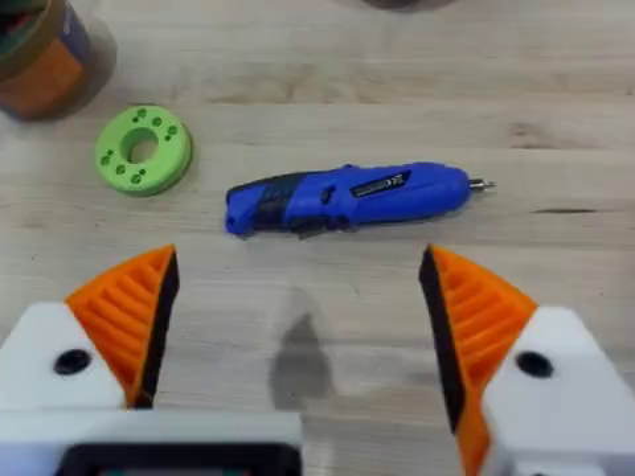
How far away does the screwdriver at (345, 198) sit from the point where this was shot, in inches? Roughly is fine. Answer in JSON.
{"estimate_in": 15}
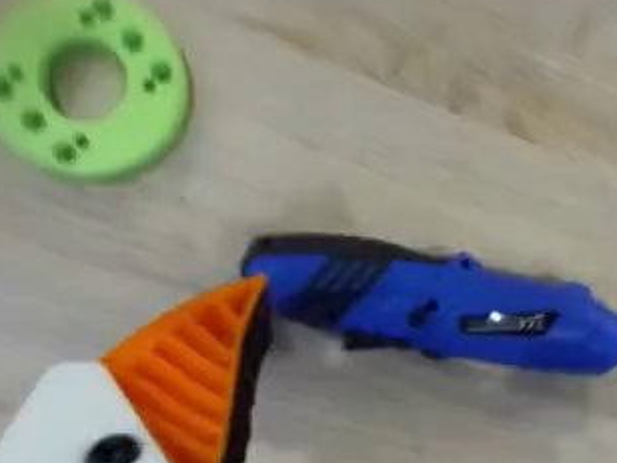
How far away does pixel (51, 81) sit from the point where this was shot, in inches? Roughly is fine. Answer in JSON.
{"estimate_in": 15}
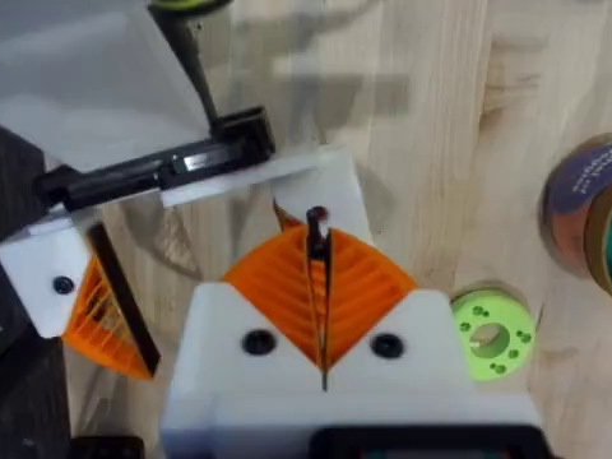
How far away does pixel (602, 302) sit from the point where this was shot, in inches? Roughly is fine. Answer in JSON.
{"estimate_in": 18}
